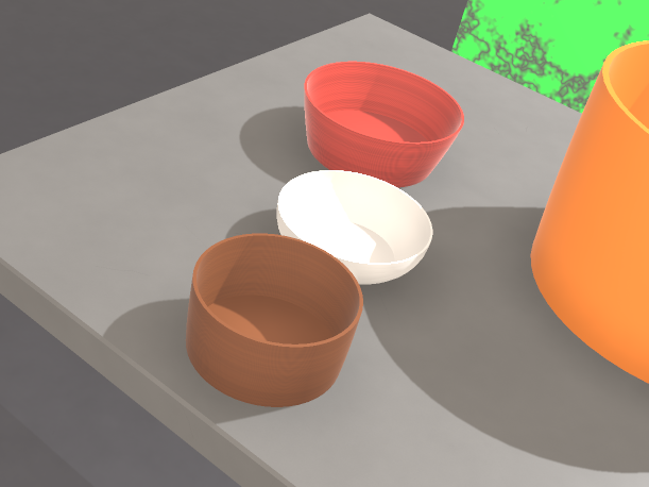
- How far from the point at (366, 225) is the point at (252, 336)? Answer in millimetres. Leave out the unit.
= 158
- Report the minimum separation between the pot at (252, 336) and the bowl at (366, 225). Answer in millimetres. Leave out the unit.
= 17
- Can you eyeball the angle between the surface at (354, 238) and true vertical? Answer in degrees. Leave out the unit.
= 90
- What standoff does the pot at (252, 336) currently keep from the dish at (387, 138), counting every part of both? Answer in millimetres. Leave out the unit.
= 155
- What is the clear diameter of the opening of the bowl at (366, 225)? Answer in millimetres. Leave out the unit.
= 107
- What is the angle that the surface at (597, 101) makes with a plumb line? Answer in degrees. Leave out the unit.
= 0
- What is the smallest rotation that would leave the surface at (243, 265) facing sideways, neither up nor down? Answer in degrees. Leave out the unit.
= 2
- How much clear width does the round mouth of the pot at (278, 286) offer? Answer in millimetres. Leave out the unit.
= 97
